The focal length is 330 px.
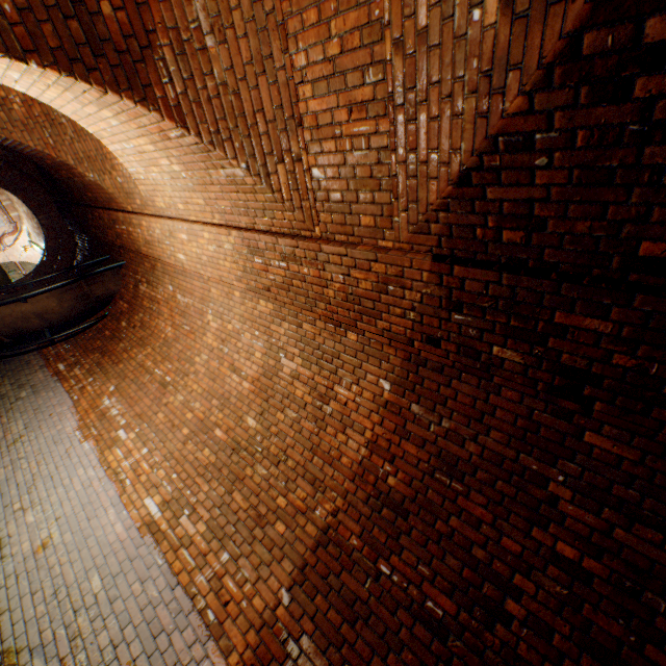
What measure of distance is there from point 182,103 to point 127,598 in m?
4.65

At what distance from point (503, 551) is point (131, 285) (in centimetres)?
845

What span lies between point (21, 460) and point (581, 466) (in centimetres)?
710

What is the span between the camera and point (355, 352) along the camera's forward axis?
351cm

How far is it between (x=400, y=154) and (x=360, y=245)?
0.78 metres

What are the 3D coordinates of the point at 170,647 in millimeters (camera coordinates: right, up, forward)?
(-1420, -2745, 2904)

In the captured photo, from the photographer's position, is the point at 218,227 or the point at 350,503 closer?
the point at 350,503

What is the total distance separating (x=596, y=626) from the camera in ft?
7.10

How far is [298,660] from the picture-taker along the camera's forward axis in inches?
106

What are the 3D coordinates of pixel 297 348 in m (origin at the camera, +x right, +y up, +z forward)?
(-0.45, -0.19, 4.13)

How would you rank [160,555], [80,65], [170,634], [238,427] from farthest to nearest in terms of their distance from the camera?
[238,427] → [160,555] → [170,634] → [80,65]

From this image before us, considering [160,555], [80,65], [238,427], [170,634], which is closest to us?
[80,65]

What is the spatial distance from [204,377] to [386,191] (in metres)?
4.14

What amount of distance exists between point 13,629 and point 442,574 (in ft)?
13.5

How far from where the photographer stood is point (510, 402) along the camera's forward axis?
8.30 ft

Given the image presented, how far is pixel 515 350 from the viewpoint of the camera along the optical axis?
2219 mm

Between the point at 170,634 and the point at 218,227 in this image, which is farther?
the point at 218,227

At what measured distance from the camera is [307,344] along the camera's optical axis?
4004mm

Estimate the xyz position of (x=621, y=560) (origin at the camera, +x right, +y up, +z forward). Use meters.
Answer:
(1.87, -1.47, 2.15)

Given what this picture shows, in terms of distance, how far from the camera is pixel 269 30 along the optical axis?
7.79 feet

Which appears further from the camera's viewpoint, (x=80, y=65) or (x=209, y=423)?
(x=209, y=423)

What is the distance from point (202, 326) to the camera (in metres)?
5.65

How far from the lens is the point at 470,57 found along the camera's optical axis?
1.54 m
